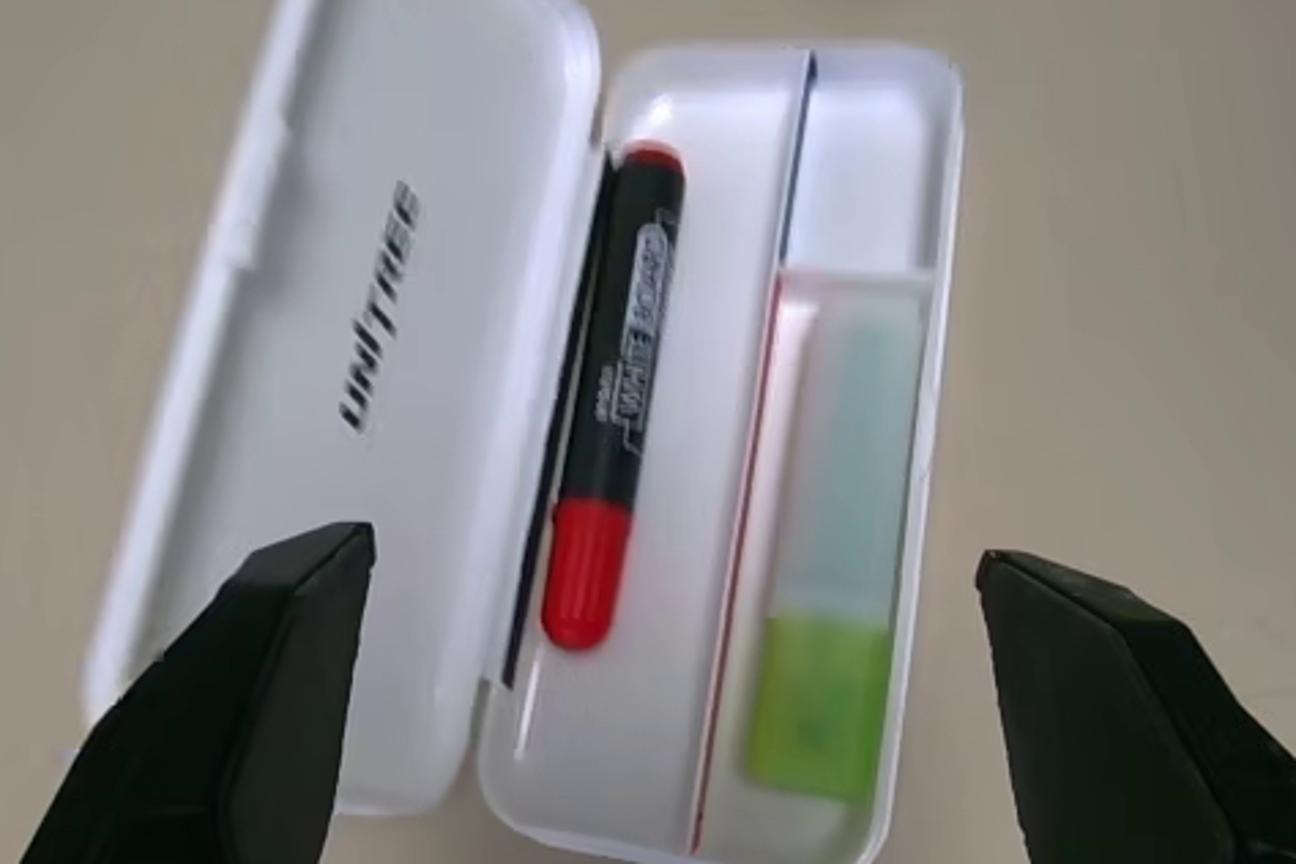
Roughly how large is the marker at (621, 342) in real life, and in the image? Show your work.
Actual span: about 12.4 cm
Opposite edges: (569, 649), (656, 145)
Span in the image = sqrt((656 - 569)^2 + (649 - 145)^2) = 511 px
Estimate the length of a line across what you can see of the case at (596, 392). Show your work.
Actual span: about 15.1 cm
Opposite edges: (196, 283), (926, 483)
Span in the image = sqrt((926 - 196)^2 + (483 - 283)^2) = 757 px
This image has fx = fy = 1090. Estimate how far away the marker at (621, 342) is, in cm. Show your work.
Distance = focal length * actual span / span in the image = 1090 * 12.4 / 511 = 26.5 cm
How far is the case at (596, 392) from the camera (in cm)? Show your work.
Distance = focal length * actual span / span in the image = 1090 * 15.1 / 757 = 21.7 cm
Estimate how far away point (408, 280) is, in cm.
22.5
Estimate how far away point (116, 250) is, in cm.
31.1
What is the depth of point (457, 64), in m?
0.237
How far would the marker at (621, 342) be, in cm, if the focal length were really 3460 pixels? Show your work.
Distance = focal length * actual span / span in the image = 3460 * 12.4 / 511 = 84.0 cm
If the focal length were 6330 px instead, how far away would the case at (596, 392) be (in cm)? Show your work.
Distance = focal length * actual span / span in the image = 6330 * 15.1 / 757 = 126.3 cm
